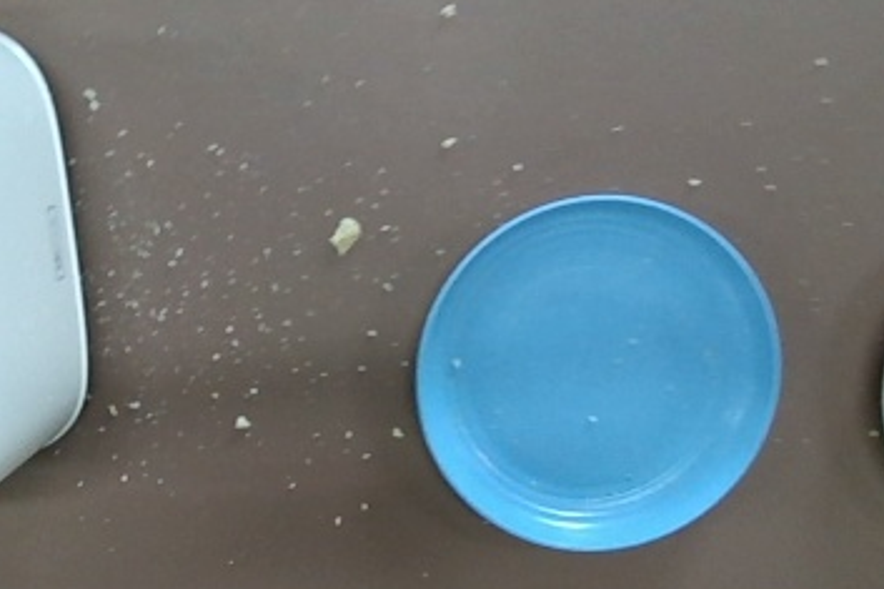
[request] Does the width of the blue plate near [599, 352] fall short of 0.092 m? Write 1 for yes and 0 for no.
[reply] 0
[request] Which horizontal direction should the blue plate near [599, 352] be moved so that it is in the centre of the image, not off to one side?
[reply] left
